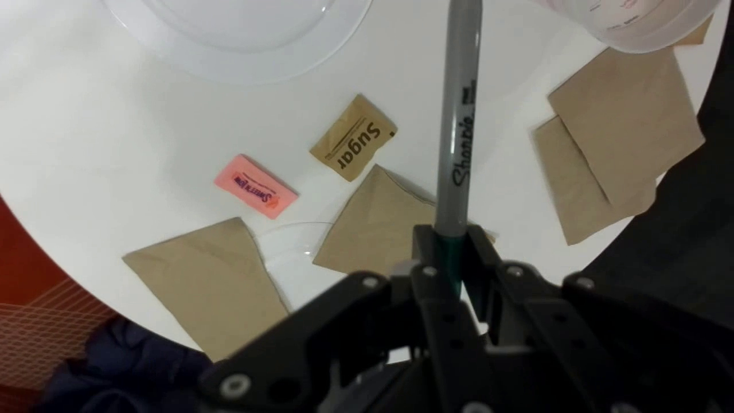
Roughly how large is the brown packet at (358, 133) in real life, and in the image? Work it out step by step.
Physical size ≈ 6.3 cm
Edge pixels: (329, 166), (379, 111)
Apparent size = √((379 − 329)² + (166 − 111)²) = 74 px
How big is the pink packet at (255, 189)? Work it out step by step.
Physical size ≈ 6.1 cm
Edge pixels: (225, 167), (283, 209)
Apparent size = √((283 − 225)² + (209 − 167)²) = 72 px
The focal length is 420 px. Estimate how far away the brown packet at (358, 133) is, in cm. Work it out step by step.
Depth = focal length × physical size / apparent size = 420 × 6.3 / 74 = 35.8 cm
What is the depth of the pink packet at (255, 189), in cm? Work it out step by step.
Depth = focal length × physical size / apparent size = 420 × 6.1 / 72 = 35.6 cm
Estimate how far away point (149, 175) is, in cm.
33.3
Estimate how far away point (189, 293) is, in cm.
40.3
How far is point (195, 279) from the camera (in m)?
0.395
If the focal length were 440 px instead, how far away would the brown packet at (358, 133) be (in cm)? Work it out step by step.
Depth = focal length × physical size / apparent size = 440 × 6.3 / 74 = 37.5 cm
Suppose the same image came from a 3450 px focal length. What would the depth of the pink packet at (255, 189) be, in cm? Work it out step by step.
Depth = focal length × physical size / apparent size = 3450 × 6.1 / 72 = 292.3 cm
